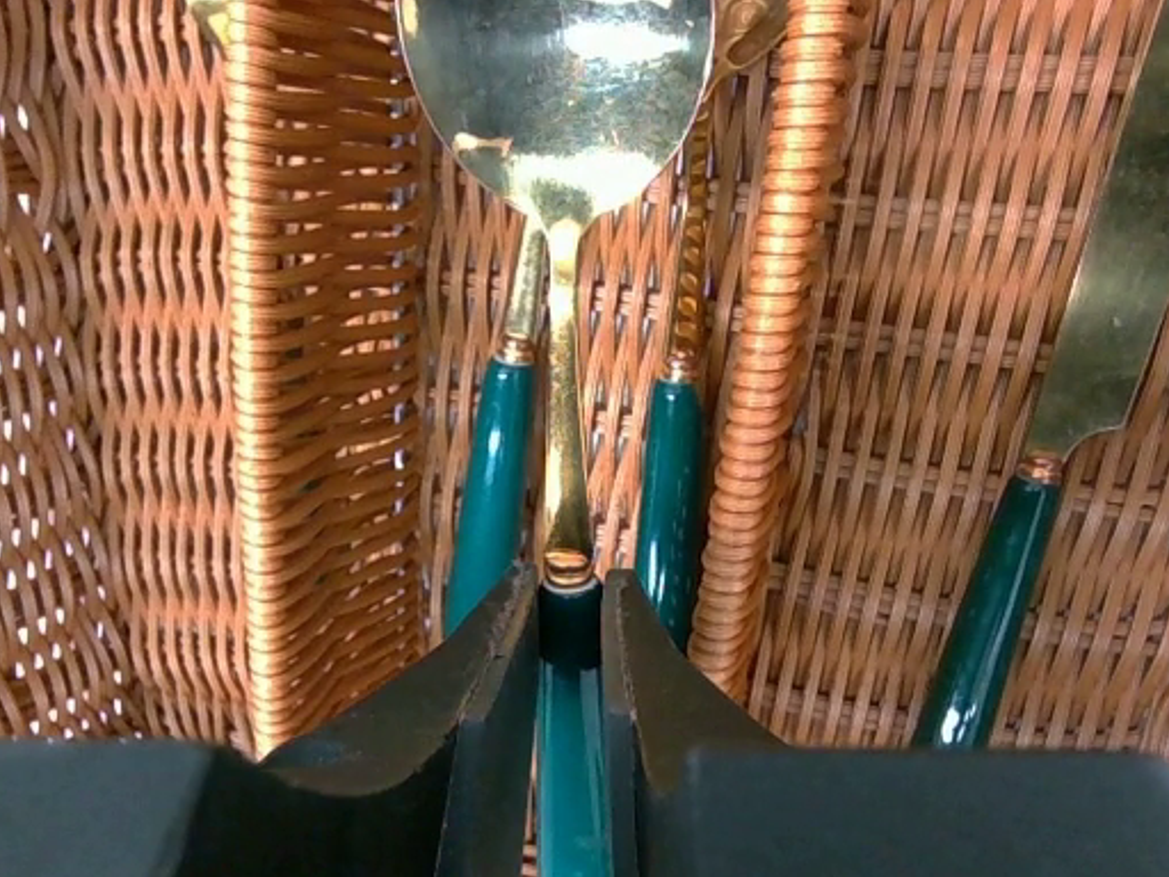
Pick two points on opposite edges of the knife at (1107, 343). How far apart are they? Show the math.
Physical size ~ 1.5 cm
Endpoints: (1062, 328), (1147, 356)
Size in pixels = sqrt((1147 - 1062)**2 + (356 - 328)**2) = 89 px
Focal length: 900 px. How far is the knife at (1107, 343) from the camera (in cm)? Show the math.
Distance from the camera = focal length * physical size / size in pixels = 900 * 1.5 / 89 = 15.2 cm
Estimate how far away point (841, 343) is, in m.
0.17
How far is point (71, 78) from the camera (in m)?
0.20
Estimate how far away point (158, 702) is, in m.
0.27
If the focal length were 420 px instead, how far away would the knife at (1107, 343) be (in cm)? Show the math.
Distance from the camera = focal length * physical size / size in pixels = 420 * 1.5 / 89 = 7.1 cm
